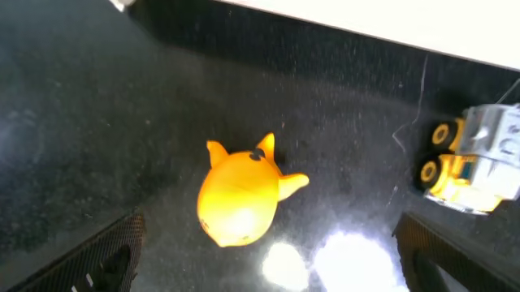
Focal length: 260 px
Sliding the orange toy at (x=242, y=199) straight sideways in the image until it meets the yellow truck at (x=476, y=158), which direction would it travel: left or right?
Right.

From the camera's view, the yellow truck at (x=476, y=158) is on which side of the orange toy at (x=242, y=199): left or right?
Right.

